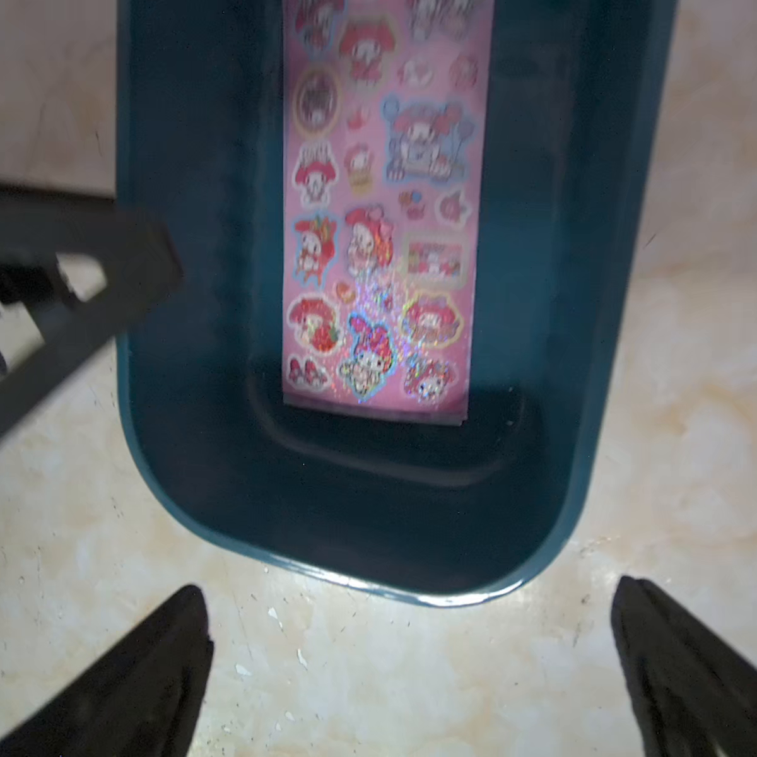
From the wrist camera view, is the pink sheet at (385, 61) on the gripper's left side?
yes

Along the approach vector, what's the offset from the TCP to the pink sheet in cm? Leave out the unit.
14.2

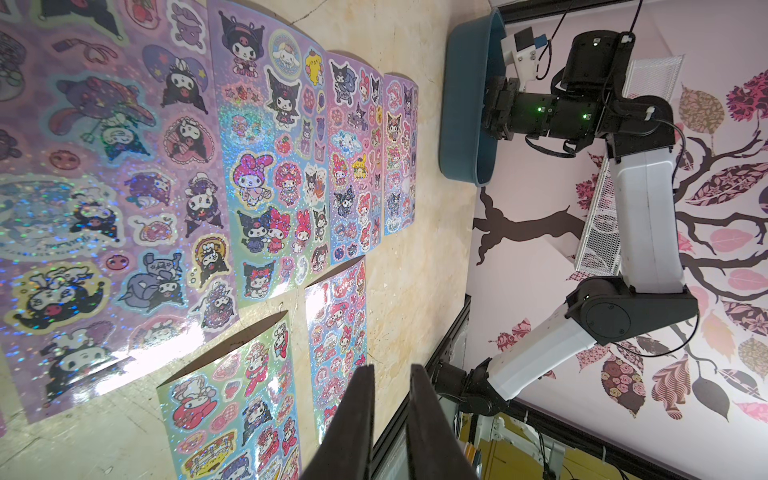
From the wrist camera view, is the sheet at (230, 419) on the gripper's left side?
yes

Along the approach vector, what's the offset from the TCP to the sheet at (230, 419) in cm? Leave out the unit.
4.5

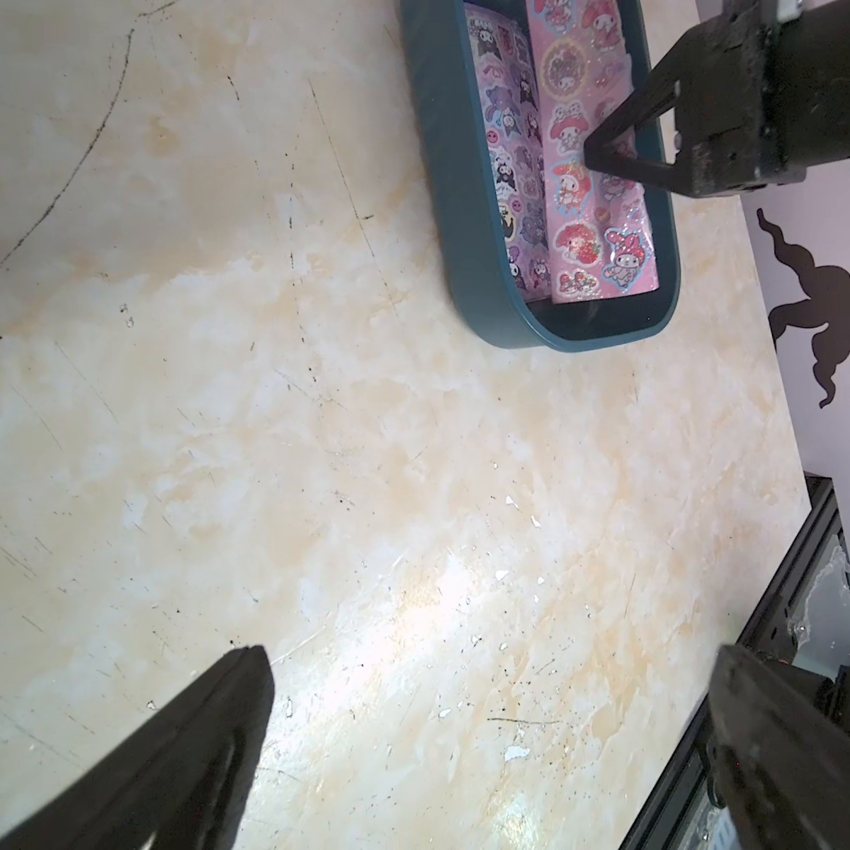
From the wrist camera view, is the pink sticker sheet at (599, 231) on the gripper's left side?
no

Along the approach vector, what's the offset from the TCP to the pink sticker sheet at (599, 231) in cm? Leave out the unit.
24.4

